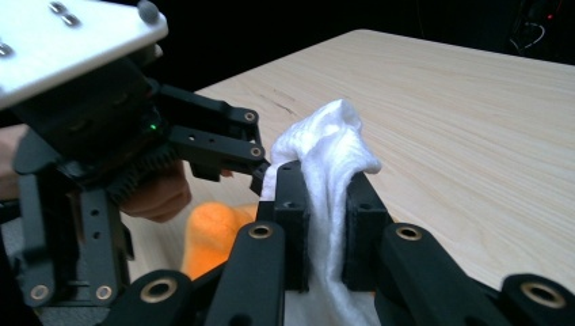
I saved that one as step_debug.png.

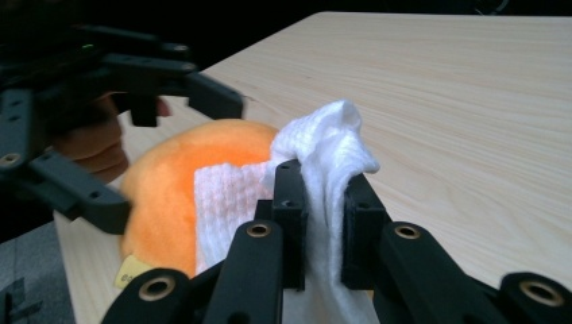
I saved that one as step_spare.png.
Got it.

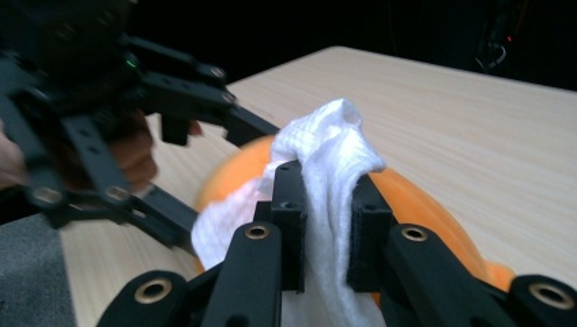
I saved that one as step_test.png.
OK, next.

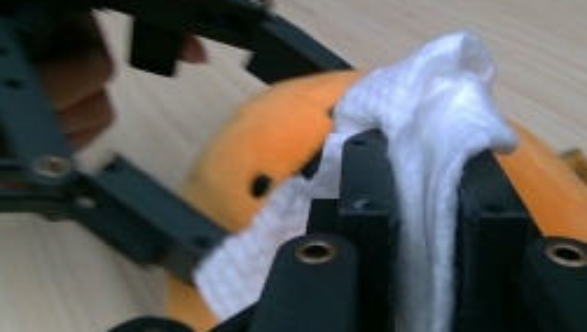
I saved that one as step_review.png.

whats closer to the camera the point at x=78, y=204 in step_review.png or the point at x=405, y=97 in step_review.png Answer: the point at x=405, y=97 in step_review.png
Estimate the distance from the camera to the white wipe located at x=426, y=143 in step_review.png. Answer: 8.7 cm
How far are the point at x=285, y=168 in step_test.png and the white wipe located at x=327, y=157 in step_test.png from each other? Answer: 1.5 cm
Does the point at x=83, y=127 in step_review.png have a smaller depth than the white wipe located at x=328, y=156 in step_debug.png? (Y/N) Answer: N
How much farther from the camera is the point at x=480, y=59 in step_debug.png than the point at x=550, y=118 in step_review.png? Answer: 18.6 cm
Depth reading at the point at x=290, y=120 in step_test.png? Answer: 42.4 cm
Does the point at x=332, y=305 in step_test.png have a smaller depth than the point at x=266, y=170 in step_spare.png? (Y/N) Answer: Y
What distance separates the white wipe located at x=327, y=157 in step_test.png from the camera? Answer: 8.9 cm
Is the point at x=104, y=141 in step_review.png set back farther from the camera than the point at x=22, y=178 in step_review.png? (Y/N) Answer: Y
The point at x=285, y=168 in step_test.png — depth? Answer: 9.5 cm
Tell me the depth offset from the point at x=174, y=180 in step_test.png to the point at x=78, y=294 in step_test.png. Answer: -11.0 cm
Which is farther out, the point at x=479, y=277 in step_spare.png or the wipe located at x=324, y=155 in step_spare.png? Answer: the point at x=479, y=277 in step_spare.png
